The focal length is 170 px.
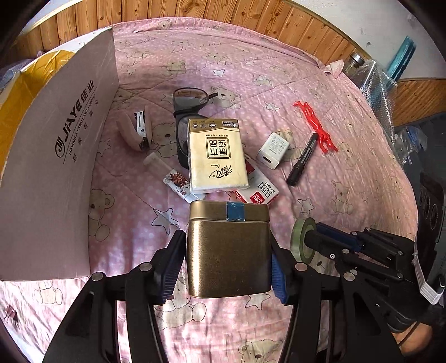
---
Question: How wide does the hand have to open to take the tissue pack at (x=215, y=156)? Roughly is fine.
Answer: About 54 mm

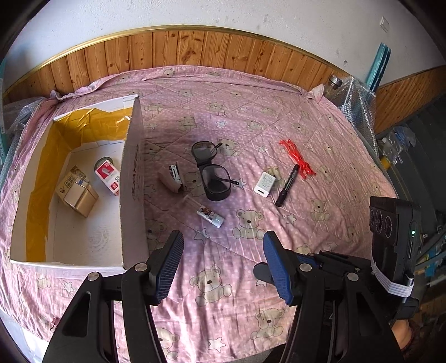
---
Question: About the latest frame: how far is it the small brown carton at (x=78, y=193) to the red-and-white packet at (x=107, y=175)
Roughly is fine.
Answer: About 72 mm

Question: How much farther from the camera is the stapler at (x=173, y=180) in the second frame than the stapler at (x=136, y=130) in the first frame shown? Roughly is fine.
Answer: 121 mm

